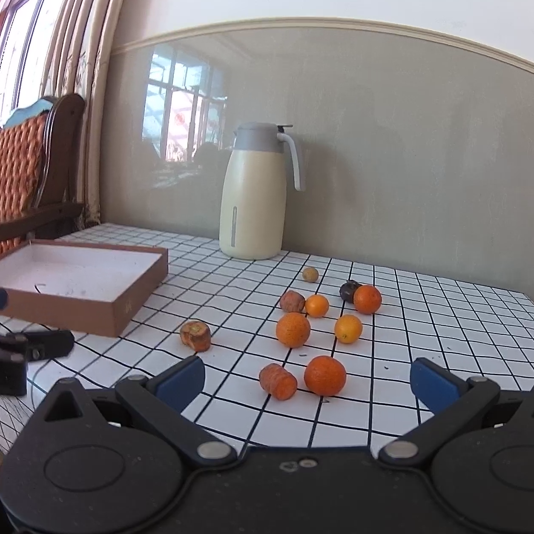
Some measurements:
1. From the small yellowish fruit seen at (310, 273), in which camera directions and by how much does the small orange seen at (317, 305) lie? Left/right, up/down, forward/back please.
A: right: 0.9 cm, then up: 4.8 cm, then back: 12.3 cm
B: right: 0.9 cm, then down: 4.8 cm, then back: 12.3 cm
B: right: 0.9 cm, then down: 4.8 cm, then back: 12.3 cm
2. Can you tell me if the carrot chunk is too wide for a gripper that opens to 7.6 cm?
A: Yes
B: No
B: No
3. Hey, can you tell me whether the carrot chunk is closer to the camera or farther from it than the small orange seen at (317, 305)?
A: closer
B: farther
A: closer
